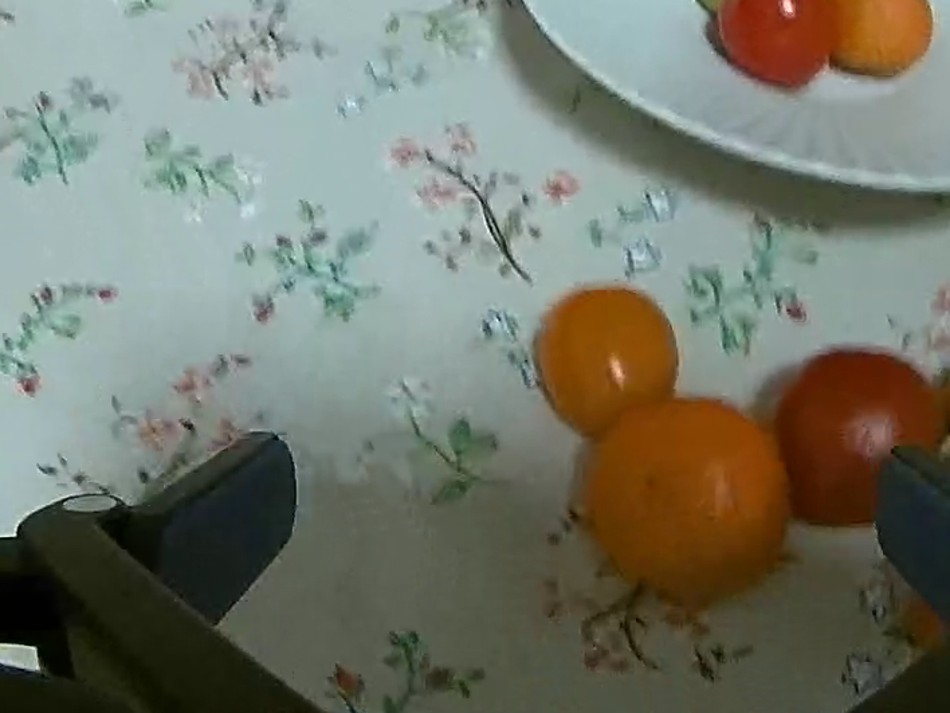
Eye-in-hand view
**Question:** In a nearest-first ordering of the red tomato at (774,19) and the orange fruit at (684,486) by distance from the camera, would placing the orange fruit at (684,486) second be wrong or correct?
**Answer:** wrong

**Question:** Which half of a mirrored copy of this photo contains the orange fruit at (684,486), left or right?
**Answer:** left

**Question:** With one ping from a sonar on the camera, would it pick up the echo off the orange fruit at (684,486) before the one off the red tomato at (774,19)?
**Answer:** yes

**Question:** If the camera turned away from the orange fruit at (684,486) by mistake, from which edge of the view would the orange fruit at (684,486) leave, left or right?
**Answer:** right

